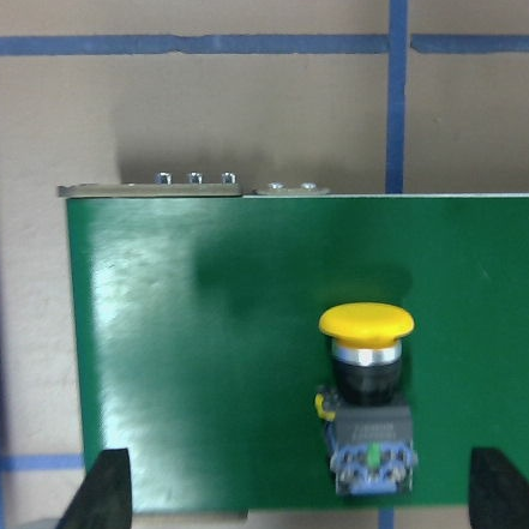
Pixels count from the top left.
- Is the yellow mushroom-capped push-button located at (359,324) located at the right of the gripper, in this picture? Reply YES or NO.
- YES
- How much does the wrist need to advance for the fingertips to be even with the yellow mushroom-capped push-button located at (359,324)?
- Roughly 0.097 meters.
